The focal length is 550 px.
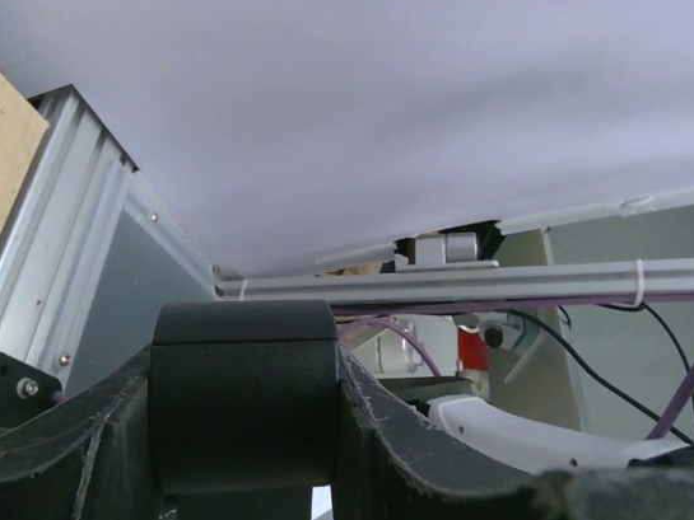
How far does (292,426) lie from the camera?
0.282ft

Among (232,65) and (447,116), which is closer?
(232,65)

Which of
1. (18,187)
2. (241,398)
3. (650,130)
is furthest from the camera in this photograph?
(650,130)

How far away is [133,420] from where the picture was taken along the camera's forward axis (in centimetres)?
8.8

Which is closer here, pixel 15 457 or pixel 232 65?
pixel 15 457

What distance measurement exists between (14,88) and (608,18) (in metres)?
0.412

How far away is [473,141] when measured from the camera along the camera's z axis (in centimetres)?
47.0

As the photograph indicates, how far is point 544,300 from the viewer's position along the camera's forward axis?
1.766 feet

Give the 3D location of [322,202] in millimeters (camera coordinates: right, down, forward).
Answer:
(-25, -55, 531)

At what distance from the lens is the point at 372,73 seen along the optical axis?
0.399m

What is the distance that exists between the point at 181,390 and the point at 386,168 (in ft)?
1.349

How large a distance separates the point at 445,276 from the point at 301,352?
0.457m

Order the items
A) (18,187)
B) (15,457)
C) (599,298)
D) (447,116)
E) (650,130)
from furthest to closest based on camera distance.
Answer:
(599,298)
(650,130)
(447,116)
(18,187)
(15,457)

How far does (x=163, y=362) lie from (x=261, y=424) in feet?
0.102

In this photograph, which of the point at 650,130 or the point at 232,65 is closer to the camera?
the point at 232,65

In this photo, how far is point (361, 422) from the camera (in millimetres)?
82

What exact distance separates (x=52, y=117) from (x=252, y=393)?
367 mm

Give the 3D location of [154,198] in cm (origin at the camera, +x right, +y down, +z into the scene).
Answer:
(-18.2, -5.8, 50.0)

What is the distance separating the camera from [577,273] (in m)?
0.530

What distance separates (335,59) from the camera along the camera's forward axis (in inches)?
15.20

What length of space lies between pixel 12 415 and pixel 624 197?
0.550 meters

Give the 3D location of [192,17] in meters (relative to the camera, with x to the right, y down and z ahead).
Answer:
(-0.102, -0.160, 0.349)

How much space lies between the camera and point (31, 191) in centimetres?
35.4
